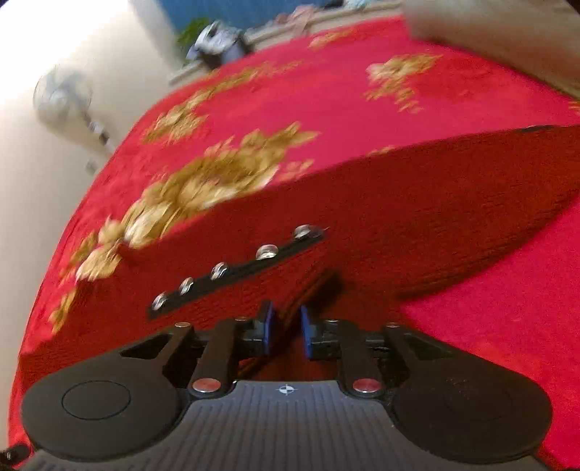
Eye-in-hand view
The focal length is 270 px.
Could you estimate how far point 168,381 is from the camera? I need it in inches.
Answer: 2.2 in
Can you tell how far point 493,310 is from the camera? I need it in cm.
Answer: 14.0 cm
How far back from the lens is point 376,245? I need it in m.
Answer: 0.187 m
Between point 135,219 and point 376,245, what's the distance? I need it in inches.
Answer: 14.8 in
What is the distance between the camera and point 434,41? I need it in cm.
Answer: 52.3 cm
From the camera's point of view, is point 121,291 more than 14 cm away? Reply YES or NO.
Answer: YES
